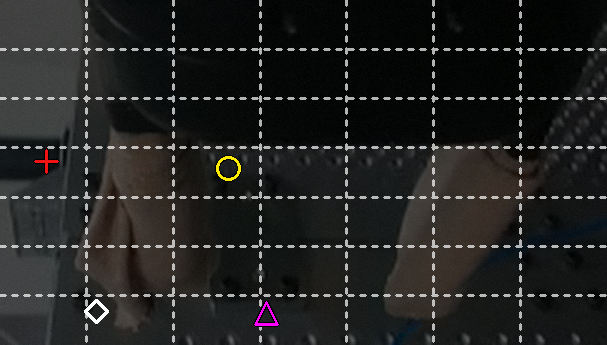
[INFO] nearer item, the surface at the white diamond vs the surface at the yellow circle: the surface at the white diamond
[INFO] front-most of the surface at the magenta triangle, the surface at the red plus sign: the surface at the magenta triangle
